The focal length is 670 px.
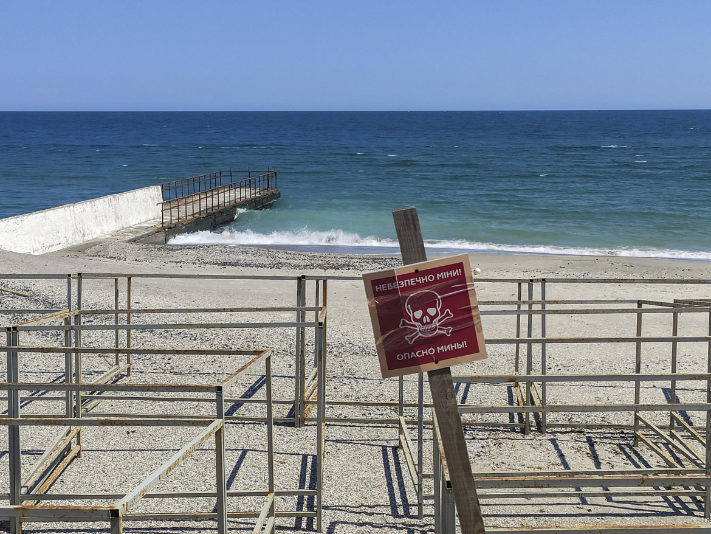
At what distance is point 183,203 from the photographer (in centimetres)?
2762

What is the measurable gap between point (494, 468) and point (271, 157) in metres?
66.9

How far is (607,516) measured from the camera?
5.26m

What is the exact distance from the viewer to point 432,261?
9.37 ft

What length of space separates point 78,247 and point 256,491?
666 inches

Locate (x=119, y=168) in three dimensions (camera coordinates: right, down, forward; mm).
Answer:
(-20731, -8671, 58781)

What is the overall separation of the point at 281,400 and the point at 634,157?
6374 cm

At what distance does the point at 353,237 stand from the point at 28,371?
19.5m

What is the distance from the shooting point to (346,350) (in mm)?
9625

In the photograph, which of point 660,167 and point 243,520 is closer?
point 243,520

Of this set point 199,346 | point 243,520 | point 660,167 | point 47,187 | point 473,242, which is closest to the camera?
point 243,520

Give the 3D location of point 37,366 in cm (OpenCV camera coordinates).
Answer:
(-408, 127, 858)

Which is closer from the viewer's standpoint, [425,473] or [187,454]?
[187,454]

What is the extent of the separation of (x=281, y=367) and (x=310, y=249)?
15949 mm

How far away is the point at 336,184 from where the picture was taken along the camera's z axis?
47.5 meters

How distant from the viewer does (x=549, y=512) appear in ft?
17.5

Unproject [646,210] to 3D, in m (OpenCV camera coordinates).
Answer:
(14.62, -2.85, 33.59)

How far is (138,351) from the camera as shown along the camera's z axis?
4.44 m

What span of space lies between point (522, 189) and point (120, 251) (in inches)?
1167

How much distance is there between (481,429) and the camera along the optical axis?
6977mm

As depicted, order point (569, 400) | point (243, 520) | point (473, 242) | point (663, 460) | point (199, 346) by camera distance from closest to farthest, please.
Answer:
point (243, 520), point (663, 460), point (569, 400), point (199, 346), point (473, 242)

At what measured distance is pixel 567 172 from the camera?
52.2m

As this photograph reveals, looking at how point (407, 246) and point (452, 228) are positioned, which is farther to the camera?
point (452, 228)
